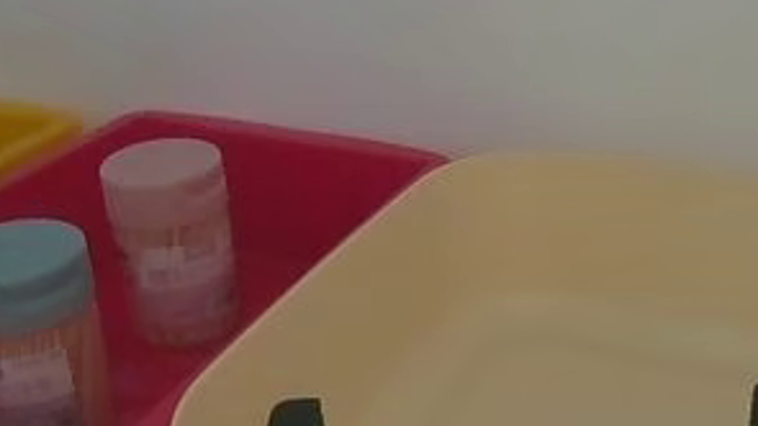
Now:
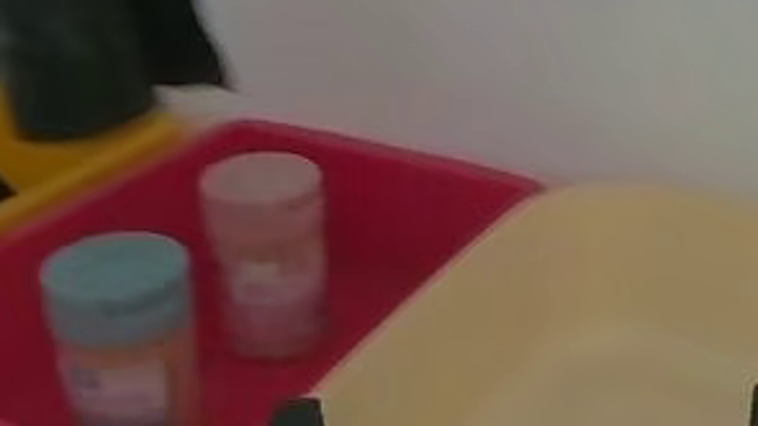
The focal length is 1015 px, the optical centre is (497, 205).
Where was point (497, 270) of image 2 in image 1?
[400, 241]
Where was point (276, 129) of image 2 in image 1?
[176, 116]
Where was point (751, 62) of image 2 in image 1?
[639, 28]
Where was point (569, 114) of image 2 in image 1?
[466, 87]
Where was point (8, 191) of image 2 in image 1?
out of view
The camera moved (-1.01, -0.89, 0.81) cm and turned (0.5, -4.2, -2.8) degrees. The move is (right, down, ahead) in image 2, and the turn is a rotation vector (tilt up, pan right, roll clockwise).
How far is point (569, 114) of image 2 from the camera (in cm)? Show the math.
Match in image 1: (466, 87)
Lens distortion: small
With the camera's turn undone = (466, 87) rotated by (-0.5, 4.2, 2.8) degrees = (546, 96)
Disparity in x = 546 − 569 = -23 px
Pixels from centre = 546 − 497 = 49 px
Depth = (focal length × move right − pixels from centre × move ahead) ÷ disparity = (1015 × (-1.01) − 49 × 0.81) ÷ (-23) = (-1025.15 − 39.69) ÷ (-23) = -1064.84 ÷ (-23) = 46.3 cm
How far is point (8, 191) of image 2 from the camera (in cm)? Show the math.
Match in image 1: out of view, so can't triangulate
Depth by eye ≈ 48.6 cm
